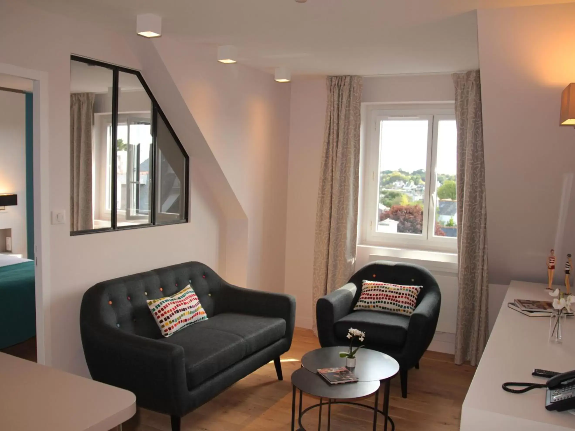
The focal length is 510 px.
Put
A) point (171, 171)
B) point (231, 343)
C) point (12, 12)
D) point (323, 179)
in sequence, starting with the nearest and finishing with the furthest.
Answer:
point (12, 12) < point (231, 343) < point (171, 171) < point (323, 179)

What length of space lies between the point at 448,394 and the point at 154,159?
2.93 metres

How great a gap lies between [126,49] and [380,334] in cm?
281

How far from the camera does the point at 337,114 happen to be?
16.6ft

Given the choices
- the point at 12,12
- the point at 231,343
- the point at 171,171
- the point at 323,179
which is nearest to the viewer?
the point at 12,12

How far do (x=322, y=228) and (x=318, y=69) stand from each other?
5.04 feet

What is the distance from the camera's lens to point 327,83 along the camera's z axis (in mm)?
5071

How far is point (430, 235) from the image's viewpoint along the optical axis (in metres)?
5.12

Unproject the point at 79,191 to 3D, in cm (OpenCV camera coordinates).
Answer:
(-139, -16, 345)

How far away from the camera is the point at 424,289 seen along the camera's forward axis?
4.37 m

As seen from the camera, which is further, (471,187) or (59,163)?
(471,187)

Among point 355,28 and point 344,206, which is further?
point 344,206

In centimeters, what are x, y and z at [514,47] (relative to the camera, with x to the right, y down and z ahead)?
(126, -93, 284)

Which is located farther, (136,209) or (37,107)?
(136,209)

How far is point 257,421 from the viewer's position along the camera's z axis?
11.1ft

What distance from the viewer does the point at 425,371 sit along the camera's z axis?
4.38 meters

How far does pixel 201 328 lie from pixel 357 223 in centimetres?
208

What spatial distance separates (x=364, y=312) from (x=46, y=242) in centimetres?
245

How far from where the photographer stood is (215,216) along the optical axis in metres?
4.80

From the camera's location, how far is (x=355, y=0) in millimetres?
2718

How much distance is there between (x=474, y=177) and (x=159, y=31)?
2.89m

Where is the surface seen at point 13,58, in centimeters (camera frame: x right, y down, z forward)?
(-156, -89, 294)

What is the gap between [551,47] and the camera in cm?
280
